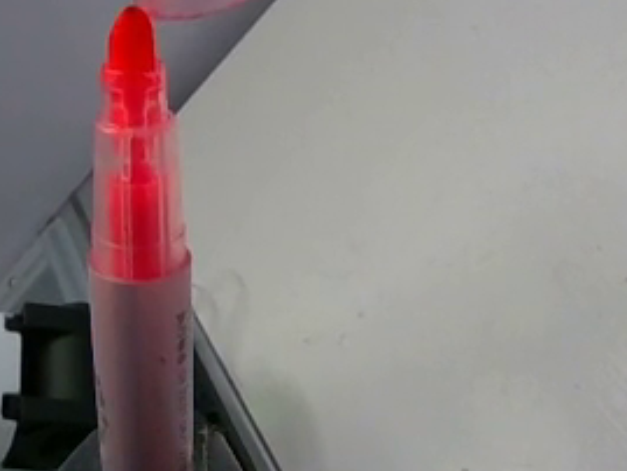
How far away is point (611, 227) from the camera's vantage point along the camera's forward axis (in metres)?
0.462

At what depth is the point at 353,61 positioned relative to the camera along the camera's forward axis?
2.045 feet

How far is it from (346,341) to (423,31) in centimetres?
20.4

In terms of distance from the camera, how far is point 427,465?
461 mm

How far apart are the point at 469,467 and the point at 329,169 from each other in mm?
222

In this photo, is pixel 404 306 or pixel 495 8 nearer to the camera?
pixel 404 306

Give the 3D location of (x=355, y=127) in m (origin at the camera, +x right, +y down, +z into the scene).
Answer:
(0.025, -0.067, 0.595)

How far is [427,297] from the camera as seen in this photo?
0.507m

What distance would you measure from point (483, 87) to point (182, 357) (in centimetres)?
47.1

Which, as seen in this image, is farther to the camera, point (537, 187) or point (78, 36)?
point (78, 36)

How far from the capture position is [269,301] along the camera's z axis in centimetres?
57.6

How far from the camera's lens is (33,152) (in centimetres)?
71.1

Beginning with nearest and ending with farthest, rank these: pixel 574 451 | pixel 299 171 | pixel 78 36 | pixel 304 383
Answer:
pixel 574 451, pixel 304 383, pixel 299 171, pixel 78 36

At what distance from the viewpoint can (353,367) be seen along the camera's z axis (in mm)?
515

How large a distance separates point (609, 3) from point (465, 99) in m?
0.087

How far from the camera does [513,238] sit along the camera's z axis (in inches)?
19.35

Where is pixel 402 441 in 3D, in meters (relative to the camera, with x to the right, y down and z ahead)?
(0.045, 0.107, 0.476)

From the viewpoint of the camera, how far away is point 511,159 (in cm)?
51.4

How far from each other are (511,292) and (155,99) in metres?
0.410

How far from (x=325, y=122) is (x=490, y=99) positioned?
117mm

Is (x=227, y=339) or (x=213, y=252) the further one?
(x=213, y=252)

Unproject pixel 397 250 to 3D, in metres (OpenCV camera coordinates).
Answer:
(0.046, 0.010, 0.532)

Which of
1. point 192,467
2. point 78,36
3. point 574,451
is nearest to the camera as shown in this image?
point 192,467
